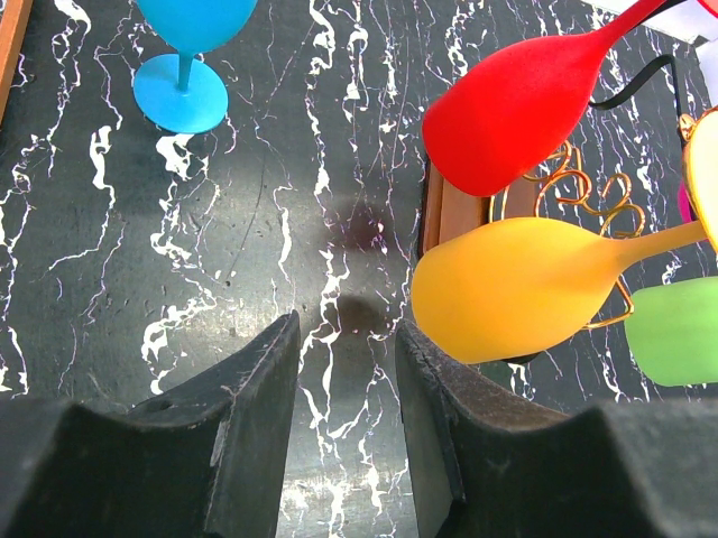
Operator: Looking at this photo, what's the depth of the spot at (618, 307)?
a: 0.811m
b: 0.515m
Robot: b
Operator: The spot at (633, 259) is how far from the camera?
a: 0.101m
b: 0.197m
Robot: b
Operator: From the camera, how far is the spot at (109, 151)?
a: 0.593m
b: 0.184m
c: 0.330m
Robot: c
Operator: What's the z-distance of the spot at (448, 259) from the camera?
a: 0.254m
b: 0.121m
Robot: a
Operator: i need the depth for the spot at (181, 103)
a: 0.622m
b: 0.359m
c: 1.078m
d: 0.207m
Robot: b
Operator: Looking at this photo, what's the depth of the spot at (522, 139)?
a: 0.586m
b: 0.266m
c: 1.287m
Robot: b
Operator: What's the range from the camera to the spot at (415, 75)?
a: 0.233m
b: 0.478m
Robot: b
